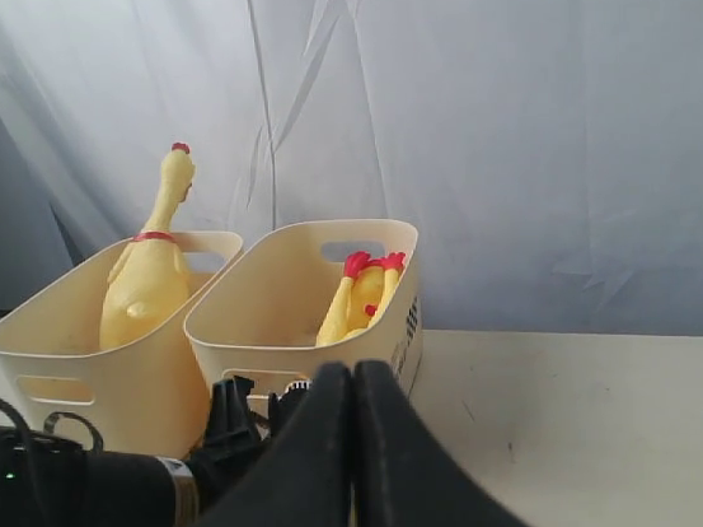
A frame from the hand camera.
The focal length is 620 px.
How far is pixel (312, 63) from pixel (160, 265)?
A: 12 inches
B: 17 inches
A: 12 inches
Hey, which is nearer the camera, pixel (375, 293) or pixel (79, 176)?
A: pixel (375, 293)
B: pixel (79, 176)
A: pixel (375, 293)
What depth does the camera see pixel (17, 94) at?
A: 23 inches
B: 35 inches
B: 35 inches
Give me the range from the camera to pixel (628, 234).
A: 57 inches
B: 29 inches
B: 29 inches
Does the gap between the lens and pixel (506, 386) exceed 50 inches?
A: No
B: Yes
A: No
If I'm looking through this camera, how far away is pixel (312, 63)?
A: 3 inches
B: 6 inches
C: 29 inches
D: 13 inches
C: 29 inches
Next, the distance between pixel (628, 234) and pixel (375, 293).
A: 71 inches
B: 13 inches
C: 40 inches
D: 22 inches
B: 13 inches
